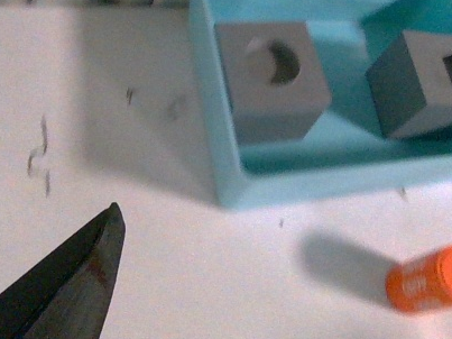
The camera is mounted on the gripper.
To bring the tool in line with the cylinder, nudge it right.
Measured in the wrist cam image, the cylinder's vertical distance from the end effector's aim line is 213 millimeters down.
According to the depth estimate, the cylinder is 348 millimeters from the camera.
